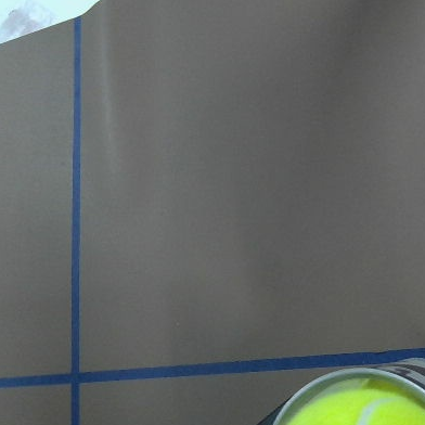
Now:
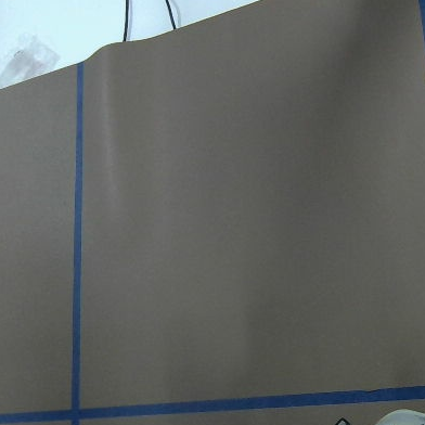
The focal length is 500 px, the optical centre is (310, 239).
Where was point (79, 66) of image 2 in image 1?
[76, 21]
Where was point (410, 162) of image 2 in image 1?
[423, 117]
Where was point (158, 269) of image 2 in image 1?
[160, 230]
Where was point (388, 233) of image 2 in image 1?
[400, 191]
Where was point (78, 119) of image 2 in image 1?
[76, 76]
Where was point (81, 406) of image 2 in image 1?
[81, 369]
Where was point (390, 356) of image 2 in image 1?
[401, 317]
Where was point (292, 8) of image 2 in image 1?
out of view
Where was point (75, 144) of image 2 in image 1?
[72, 102]
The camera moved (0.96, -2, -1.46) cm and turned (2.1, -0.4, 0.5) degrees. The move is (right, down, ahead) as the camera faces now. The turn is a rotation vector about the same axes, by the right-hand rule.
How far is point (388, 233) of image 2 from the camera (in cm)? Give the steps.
Match in image 1: (400, 191)
Lens distortion: small
With the camera's turn undone = (400, 191) rotated by (-2.1, 0.4, -0.5) degrees = (403, 209)
Shift in y = 209 - 233 = -24 px
Pixels from centre = 209 - 239 = -30 px
Depth = (focal length * move down - pixels from centre * move ahead) / shift = (500 * (-2) - (-30) * (-1.46)) / (-24) = (-1000 - 43.8) / (-24) = -1043.8 / (-24) = 43.5 cm
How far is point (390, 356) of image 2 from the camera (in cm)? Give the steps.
Match in image 1: (401, 317)
Lens distortion: small
With the camera's turn undone = (401, 317) rotated by (-2.1, 0.4, -0.5) degrees = (406, 335)
Shift in y = 335 - 356 = -21 px
Pixels from centre = 335 - 239 = 96 px
Depth = (focal length * move down - pixels from centre * move ahead) / shift = (500 * (-2) - 96 * (-1.46)) / (-21) = (-1000 - (-140.16)) / (-21) = -859.84 / (-21) = 40.9 cm
